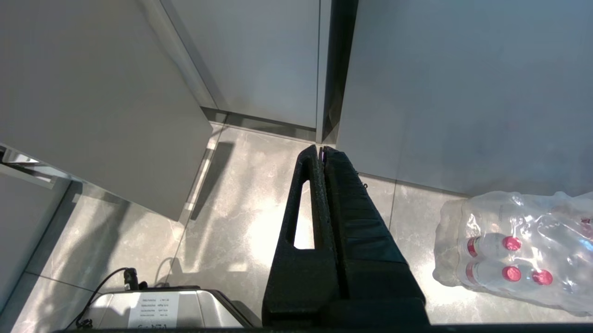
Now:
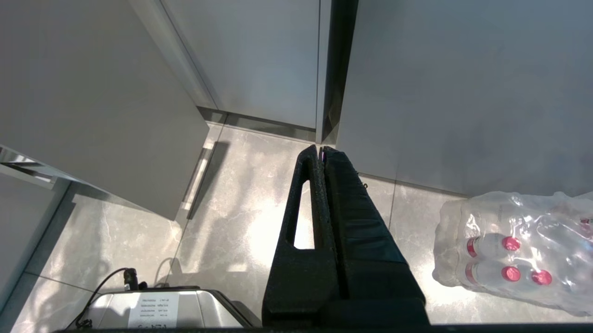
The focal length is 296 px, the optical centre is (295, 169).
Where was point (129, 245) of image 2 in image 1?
[129, 244]
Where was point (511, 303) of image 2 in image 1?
[511, 303]
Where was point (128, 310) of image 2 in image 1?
[128, 309]
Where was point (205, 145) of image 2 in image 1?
[209, 145]
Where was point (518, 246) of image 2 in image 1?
[518, 246]
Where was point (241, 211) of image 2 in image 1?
[241, 211]
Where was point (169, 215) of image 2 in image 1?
[172, 216]
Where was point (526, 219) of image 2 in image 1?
[527, 219]
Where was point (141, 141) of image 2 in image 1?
[141, 140]
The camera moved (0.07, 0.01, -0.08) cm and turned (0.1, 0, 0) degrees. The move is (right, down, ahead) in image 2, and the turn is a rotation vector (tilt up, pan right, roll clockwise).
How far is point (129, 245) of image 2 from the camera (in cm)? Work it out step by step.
Match in image 1: (129, 244)
Lens distortion: small
Corrected for the turn = (129, 244) rotated by (-0.1, 0, 0) degrees = (129, 245)
Disparity in x = 129 - 129 = 0 px, too small to triangulate
Depth ≈ 86.7 cm
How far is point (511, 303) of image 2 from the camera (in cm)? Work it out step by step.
Match in image 1: (511, 303)
Lens distortion: small
Corrected for the turn = (511, 303) rotated by (-0.1, 0, 0) degrees = (511, 304)
Disparity in y = 304 - 303 = 1 px, too small to triangulate
Depth ≈ 76.9 cm
